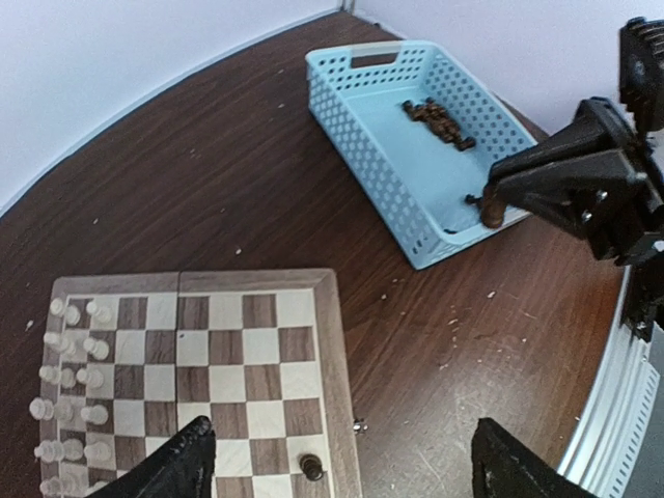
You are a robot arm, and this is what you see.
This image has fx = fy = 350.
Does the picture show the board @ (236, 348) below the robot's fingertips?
No.
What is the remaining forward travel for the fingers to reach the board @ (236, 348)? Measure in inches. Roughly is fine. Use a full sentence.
The remaining forward travel before the fingers are even with the board @ (236, 348) is 6 in.
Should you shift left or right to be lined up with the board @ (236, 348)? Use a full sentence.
The lateral correction needed for the board @ (236, 348) is to the left.
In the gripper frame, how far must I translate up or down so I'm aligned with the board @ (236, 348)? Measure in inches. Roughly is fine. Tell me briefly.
It's 4 in down.
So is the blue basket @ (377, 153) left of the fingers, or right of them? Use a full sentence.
To grasp the blue basket @ (377, 153), the jaws have to slide right.
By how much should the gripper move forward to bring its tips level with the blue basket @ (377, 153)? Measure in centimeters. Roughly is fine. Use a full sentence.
Along the gripper's pointing direction, the blue basket @ (377, 153) lies ahead of the fingertips by 28 cm.
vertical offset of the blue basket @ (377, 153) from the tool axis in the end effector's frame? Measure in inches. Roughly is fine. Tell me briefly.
Move 2 in up.
